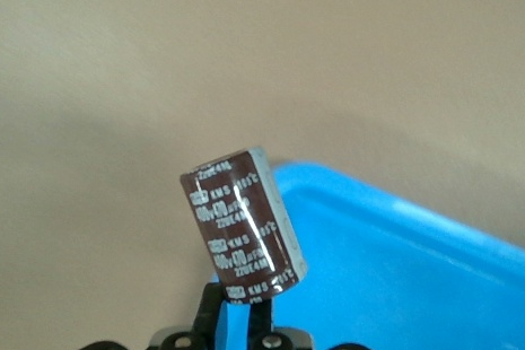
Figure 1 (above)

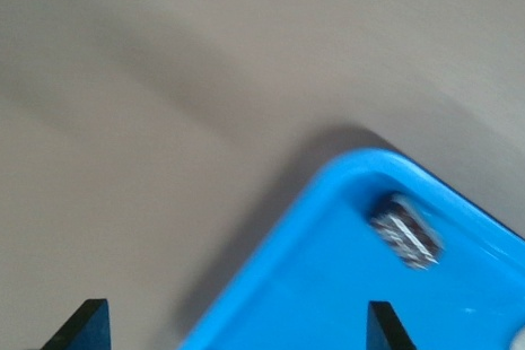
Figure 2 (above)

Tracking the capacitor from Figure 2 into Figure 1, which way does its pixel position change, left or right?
left
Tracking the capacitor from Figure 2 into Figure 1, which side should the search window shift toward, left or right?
left
